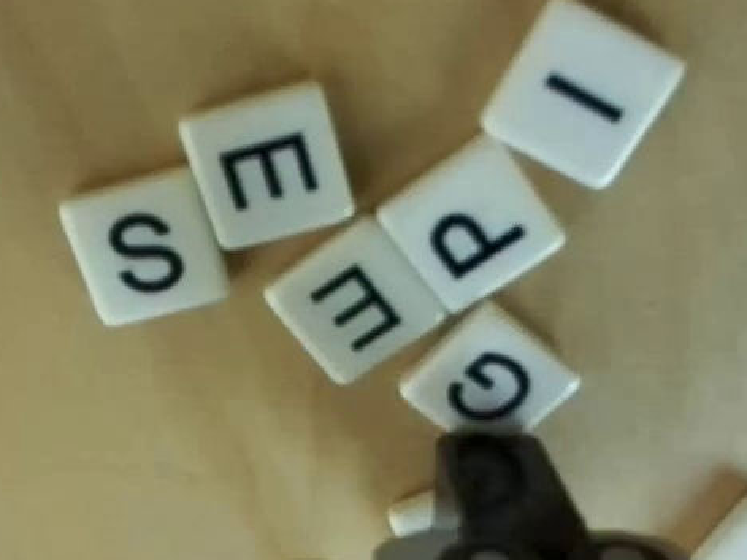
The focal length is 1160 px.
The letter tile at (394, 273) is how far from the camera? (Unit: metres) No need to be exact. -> 0.16 m
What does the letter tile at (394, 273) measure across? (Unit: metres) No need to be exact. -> 0.02 m
